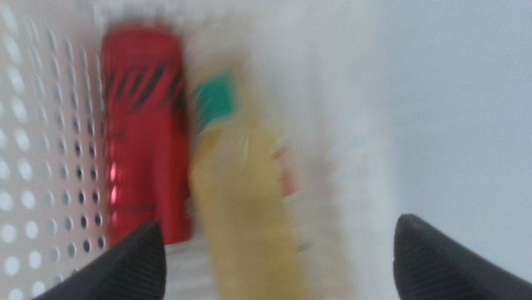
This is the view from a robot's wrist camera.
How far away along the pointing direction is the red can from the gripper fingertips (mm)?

138 mm.

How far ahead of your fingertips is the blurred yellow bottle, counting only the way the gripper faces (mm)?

96 mm.

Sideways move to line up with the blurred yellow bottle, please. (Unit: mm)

17 mm left.

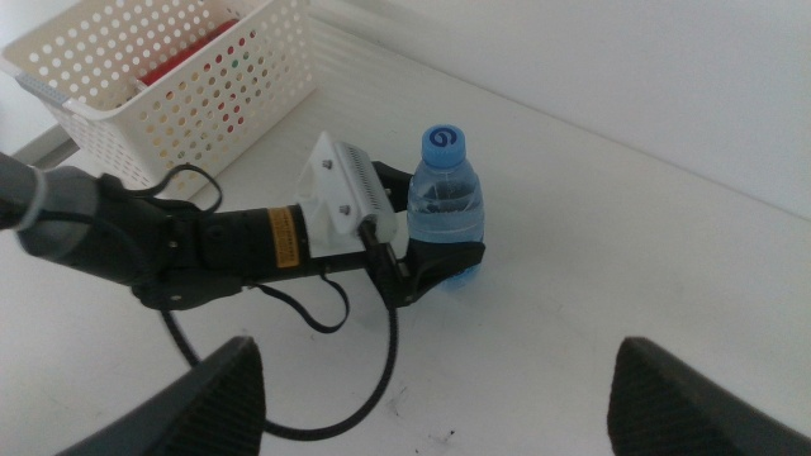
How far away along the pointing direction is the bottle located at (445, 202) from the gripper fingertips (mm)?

314 mm.

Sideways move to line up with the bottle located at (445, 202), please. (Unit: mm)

24 mm right.

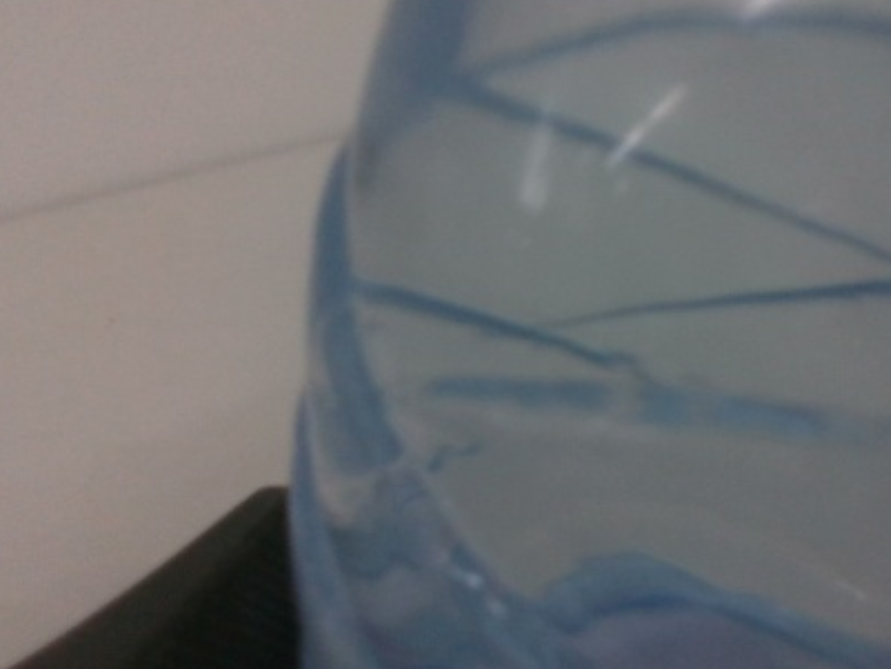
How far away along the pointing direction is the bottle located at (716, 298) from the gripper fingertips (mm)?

157 mm.

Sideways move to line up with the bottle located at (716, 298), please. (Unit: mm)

33 mm right.

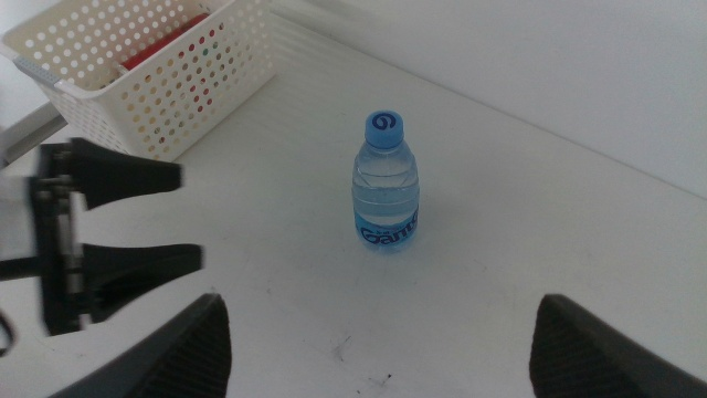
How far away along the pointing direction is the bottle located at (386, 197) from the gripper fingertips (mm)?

323 mm.

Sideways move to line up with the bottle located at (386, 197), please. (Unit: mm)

23 mm right.

